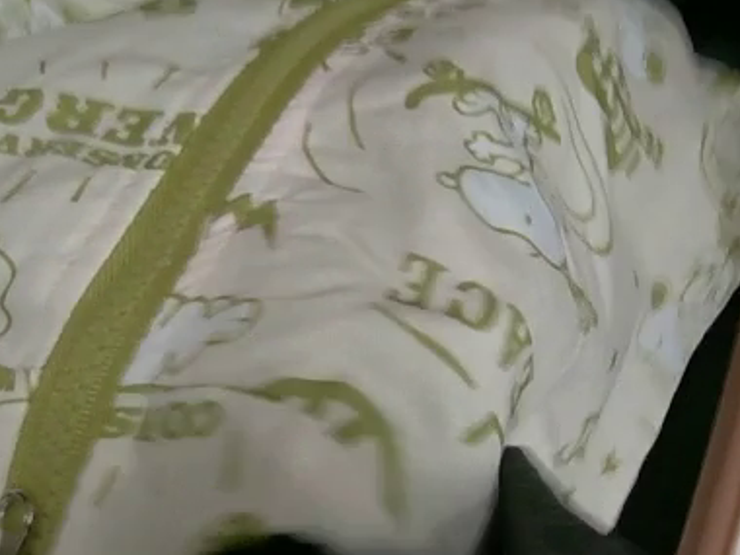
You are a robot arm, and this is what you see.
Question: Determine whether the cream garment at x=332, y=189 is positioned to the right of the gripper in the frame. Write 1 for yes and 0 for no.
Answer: 0

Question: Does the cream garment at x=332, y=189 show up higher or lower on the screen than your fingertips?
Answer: higher

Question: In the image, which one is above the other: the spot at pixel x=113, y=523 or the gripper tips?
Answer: the gripper tips

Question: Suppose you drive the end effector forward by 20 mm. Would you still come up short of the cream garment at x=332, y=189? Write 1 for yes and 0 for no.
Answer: 1

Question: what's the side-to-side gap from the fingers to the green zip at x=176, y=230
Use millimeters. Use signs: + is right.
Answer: -51

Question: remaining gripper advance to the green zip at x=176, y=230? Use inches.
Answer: 1.3

